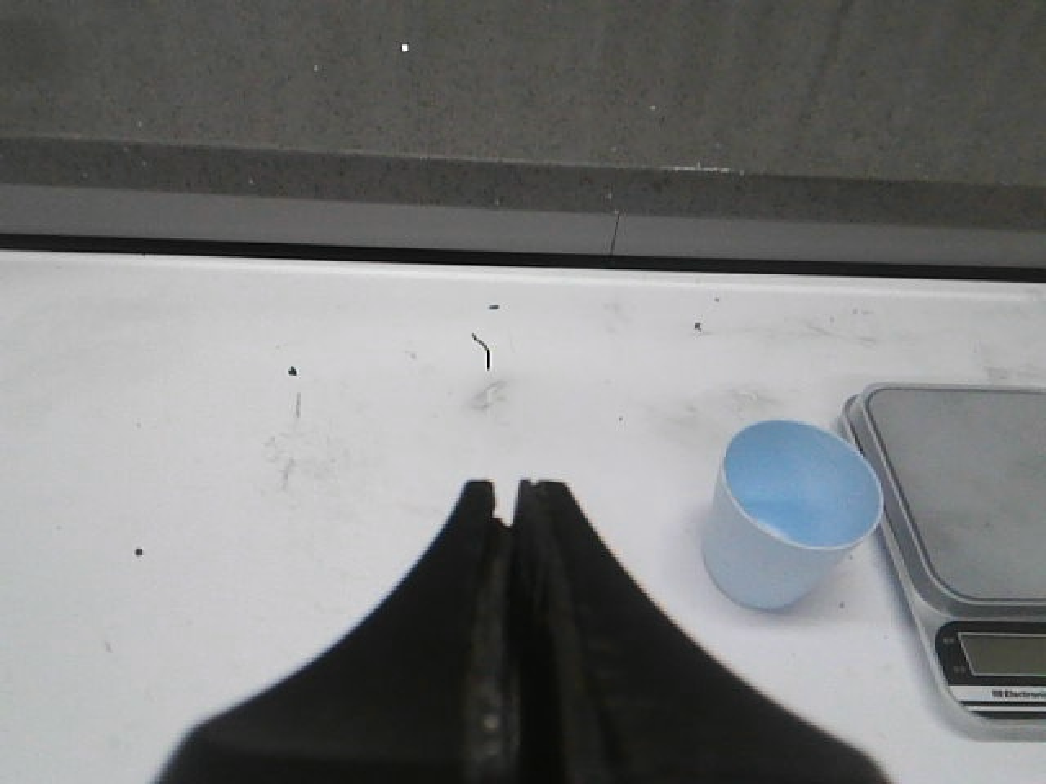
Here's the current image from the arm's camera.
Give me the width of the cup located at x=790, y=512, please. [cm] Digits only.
10.0
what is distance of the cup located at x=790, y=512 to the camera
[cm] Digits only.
45.0
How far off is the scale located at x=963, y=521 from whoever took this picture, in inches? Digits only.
17.0
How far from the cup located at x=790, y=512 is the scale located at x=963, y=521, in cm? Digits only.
8.7
